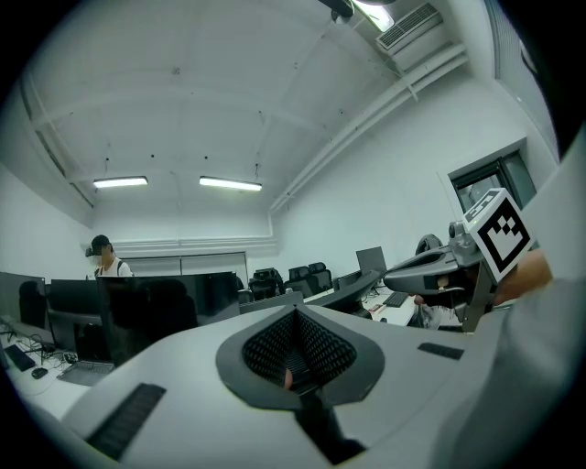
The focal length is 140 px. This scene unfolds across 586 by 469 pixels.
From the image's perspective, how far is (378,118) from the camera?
1301 mm

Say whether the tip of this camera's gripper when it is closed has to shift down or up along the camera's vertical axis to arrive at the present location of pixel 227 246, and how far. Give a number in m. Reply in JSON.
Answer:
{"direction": "down", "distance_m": 0.226}

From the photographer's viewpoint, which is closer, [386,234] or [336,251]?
[386,234]

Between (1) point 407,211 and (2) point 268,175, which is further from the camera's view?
(2) point 268,175

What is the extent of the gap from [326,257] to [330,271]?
316mm

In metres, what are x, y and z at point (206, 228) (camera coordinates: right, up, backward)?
(-2.171, 0.186, -3.126)

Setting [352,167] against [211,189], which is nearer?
[352,167]

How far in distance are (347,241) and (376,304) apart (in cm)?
139.9

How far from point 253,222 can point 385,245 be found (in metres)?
3.246

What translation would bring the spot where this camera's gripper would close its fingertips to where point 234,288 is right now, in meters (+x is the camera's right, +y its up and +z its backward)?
(-0.313, -0.220, -0.556)

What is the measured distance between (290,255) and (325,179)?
7.101ft

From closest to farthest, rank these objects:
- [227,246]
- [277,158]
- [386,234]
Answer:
[386,234], [277,158], [227,246]

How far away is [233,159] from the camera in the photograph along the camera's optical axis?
245.8 centimetres

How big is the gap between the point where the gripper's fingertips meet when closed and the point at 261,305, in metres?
0.855

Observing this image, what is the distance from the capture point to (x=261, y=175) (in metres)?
3.109

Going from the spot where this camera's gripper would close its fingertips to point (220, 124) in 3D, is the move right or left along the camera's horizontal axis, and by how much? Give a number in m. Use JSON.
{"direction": "left", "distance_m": 1.158}

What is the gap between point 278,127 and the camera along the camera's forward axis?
78.10 inches

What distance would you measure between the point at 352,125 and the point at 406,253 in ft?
6.112

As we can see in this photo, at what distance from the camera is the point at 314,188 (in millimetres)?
2840

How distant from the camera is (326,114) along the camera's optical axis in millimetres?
1828

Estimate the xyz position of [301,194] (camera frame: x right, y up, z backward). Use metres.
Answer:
(0.201, 0.989, -3.215)

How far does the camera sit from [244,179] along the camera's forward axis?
3056 millimetres

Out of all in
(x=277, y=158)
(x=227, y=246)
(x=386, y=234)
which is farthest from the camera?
(x=227, y=246)

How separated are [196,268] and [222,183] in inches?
90.77

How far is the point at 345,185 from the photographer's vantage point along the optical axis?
2.208m

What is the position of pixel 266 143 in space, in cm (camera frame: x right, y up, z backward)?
(-49.1, 172.9, -227.0)

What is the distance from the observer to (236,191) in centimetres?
336.8
